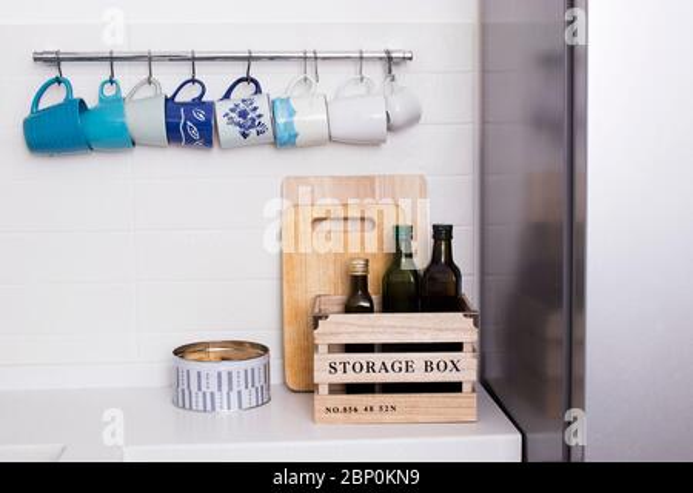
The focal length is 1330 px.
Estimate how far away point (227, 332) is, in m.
2.370
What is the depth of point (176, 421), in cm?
215.4
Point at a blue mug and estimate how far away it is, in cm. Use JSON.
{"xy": [56, 122], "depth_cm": 223.5}
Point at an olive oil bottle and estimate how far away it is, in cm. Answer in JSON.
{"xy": [442, 290], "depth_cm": 223.4}
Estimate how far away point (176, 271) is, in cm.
235.5
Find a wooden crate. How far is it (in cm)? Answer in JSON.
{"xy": [395, 362], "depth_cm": 209.8}
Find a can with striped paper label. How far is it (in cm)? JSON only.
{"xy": [220, 376], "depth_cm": 217.8}
